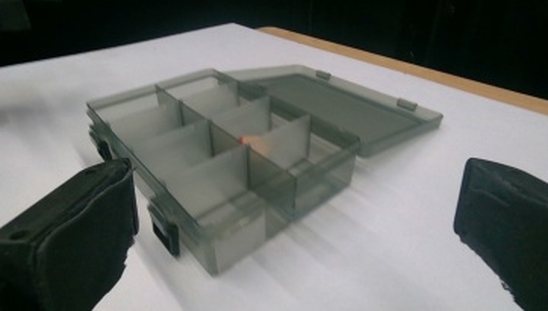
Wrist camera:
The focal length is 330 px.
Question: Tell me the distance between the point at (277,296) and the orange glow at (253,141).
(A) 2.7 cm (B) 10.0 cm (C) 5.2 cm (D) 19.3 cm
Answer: B

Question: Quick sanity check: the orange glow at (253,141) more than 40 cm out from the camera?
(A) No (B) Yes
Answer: A

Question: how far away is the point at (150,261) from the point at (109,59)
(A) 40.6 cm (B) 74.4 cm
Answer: A

